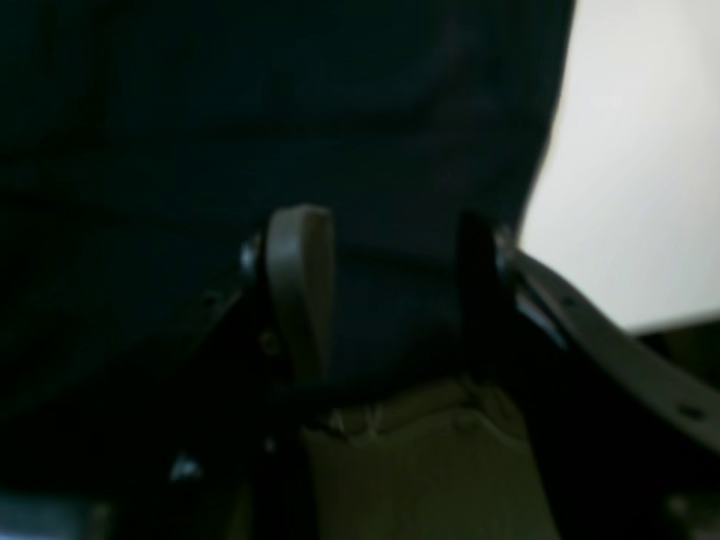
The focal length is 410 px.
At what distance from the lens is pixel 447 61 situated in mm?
177

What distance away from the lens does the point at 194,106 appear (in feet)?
0.572

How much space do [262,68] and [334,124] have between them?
0.041 metres

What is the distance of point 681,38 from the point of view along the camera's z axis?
18.0 cm

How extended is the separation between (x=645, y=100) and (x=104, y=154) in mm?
230

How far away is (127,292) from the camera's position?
15.5cm

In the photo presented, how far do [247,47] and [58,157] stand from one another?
87 millimetres

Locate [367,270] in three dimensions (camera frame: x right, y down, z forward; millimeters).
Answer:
(3, 0, 155)

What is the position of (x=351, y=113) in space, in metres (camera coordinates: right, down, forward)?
(-0.003, -0.065, 0.173)

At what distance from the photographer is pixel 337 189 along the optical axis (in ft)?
0.525

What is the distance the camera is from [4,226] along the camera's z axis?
0.163 meters

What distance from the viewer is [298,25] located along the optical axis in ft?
0.593

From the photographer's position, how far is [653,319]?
156 mm

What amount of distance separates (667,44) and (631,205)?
0.084 m

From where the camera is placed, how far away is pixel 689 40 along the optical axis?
18.0 cm

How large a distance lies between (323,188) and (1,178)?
0.124 metres

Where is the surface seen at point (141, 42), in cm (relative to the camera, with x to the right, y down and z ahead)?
(-8.8, -9.3, 17.4)

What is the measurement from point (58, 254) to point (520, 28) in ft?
0.689
